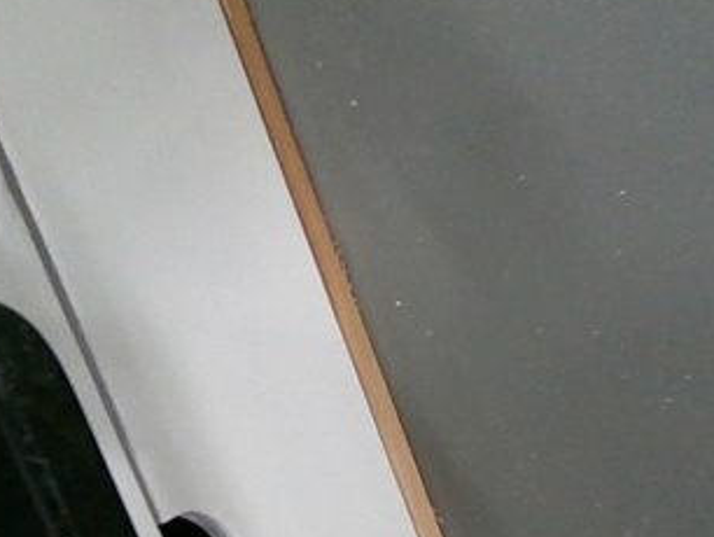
nearest to cam (the spot at pixel (x=355, y=250)|the spot at pixel (x=15, y=59)) ... The spot at pixel (x=15, y=59)
nearest to cam (the spot at pixel (x=10, y=24)|the spot at pixel (x=624, y=391)) ... The spot at pixel (x=10, y=24)
the spot at pixel (x=624, y=78) distance from viewpoint ... 0.25 m
the spot at pixel (x=516, y=304) depth estimate ... 0.29 m
the spot at pixel (x=640, y=157) distance from lens ... 0.26 m
